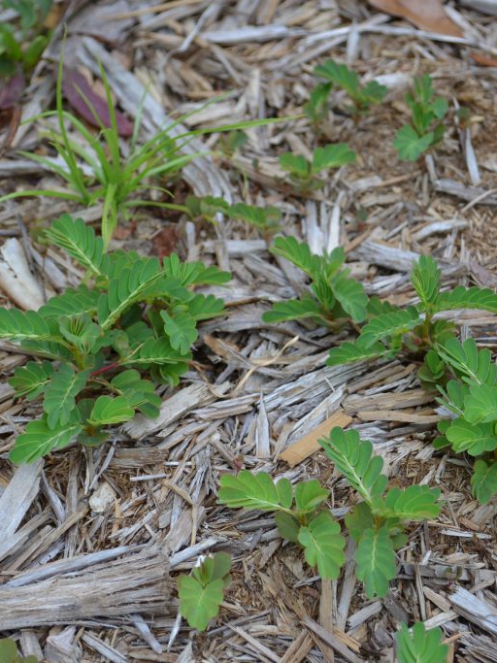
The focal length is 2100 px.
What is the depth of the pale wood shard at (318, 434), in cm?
92.2
